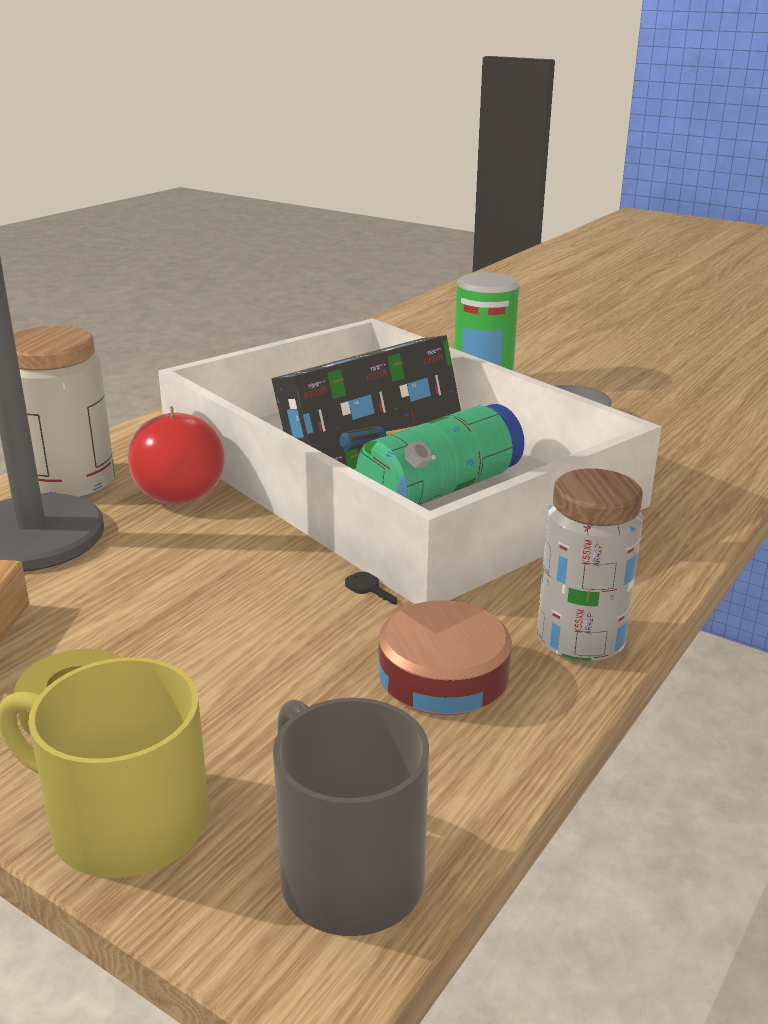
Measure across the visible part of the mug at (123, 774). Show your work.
Physical size ≈ 11.3 cm
Edges: (81, 667), (160, 867)
Size in pixels = √((160 - 81)² + (867 - 667)²) = 215 px
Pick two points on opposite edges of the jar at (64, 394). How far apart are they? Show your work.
Physical size ≈ 14.7 cm
Edges: (53, 326), (82, 497)
Size in pixels = √((82 - 53)² + (497 - 326)²) = 173 px
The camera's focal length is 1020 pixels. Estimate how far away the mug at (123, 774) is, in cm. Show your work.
Distance = focal length × physical size / size in pixels = 1020 × 11.3 / 215 = 53.6 cm
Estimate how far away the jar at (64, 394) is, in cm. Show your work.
Distance = focal length × physical size / size in pixels = 1020 × 14.7 / 173 = 86.7 cm
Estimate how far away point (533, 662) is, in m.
0.684
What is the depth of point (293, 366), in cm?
104.9
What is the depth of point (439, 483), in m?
0.850
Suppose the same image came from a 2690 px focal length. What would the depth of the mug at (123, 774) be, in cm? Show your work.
Distance = focal length × physical size / size in pixels = 2690 × 11.3 / 215 = 141.4 cm
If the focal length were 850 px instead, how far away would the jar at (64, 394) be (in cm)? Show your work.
Distance = focal length × physical size / size in pixels = 850 × 14.7 / 173 = 72.2 cm
